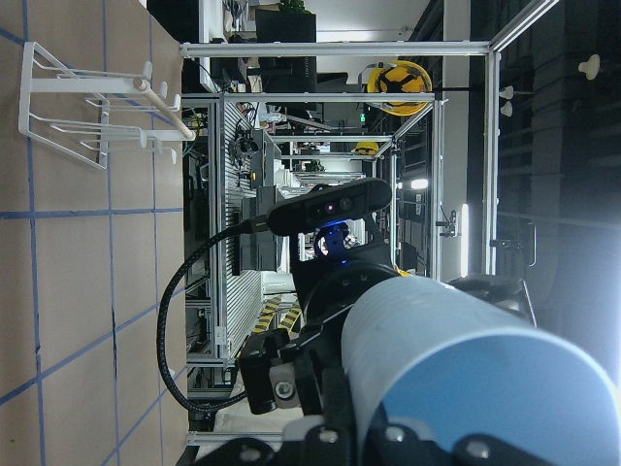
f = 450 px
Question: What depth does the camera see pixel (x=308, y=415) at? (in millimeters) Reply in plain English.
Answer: In camera coordinates, pixel (x=308, y=415) has a depth of 187 mm.

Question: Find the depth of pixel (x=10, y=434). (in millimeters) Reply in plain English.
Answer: The camera is separated from pixel (x=10, y=434) by 602 mm.

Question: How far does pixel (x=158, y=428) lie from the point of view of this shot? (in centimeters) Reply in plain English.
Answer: In camera coordinates, pixel (x=158, y=428) has a depth of 115.8 cm.

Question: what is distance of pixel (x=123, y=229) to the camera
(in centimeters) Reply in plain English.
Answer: Pixel (x=123, y=229) lies at roughly 94.9 cm from the camera.

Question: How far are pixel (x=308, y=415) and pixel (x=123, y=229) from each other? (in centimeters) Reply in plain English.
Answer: Pixel (x=308, y=415) and pixel (x=123, y=229) sit about 86.4 cm from each other.

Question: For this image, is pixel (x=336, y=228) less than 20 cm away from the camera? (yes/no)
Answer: No

